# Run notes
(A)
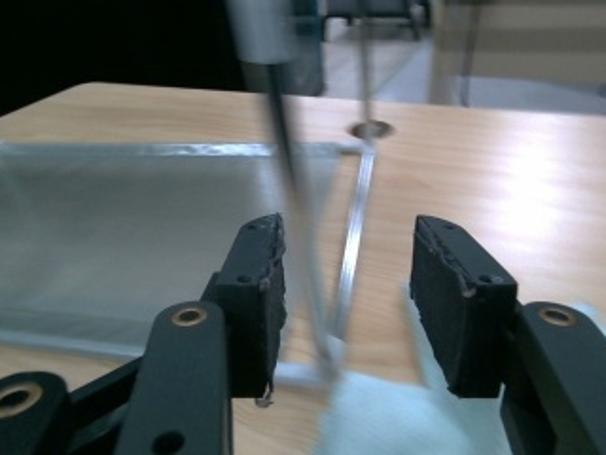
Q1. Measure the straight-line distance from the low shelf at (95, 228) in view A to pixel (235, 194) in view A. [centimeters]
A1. Around 12 centimeters

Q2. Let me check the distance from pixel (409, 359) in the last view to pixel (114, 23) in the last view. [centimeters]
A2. Around 142 centimeters

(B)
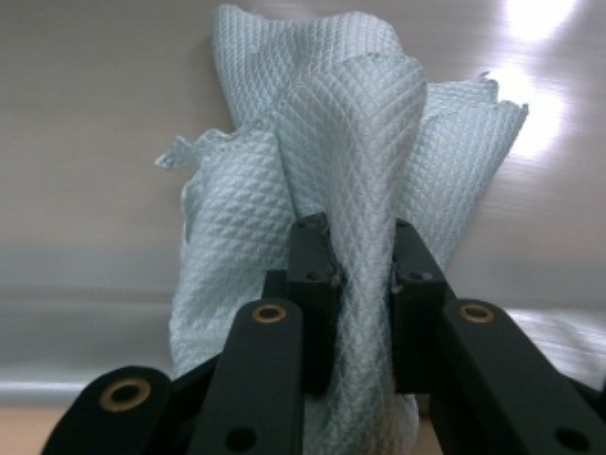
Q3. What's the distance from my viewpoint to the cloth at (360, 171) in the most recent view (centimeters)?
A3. Around 9 centimeters

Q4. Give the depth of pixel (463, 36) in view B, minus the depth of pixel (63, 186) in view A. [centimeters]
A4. -24 centimeters

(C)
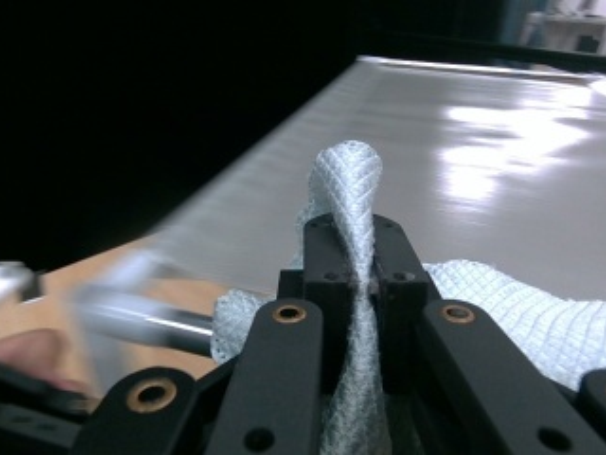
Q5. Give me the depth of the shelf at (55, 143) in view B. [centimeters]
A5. Around 14 centimeters

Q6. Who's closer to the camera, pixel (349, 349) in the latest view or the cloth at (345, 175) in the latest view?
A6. Pixel (349, 349) in the latest view

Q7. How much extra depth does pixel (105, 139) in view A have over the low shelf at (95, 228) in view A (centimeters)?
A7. Around 16 centimeters

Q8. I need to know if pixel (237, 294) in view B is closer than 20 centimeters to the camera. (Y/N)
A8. Y

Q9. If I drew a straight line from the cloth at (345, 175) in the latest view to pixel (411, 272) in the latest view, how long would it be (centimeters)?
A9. Around 3 centimeters

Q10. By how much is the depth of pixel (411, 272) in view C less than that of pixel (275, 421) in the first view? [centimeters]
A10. 12 centimeters

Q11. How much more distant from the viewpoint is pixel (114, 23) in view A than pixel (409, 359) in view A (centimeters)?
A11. Around 105 centimeters

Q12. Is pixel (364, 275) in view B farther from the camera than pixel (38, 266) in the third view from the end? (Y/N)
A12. N

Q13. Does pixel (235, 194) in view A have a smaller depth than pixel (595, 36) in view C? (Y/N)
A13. Y

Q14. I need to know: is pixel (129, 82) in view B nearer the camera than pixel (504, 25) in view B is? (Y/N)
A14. Y

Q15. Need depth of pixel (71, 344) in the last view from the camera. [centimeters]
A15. Around 35 centimeters

